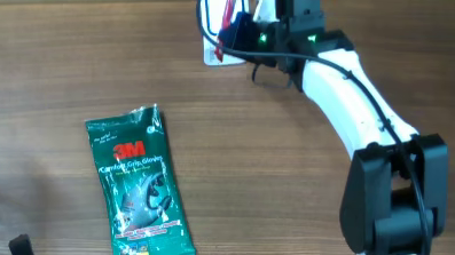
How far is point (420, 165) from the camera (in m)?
0.566
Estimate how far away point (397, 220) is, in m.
0.555
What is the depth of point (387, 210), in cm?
54.5
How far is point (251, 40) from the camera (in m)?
0.804
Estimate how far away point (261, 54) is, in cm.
80.0
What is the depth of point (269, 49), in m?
0.782
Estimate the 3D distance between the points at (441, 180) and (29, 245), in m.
0.428
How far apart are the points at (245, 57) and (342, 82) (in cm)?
24.3
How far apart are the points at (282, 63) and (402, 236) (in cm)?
28.4
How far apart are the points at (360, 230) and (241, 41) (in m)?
0.387
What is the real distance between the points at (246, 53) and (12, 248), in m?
0.494
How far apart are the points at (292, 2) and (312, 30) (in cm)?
4.7
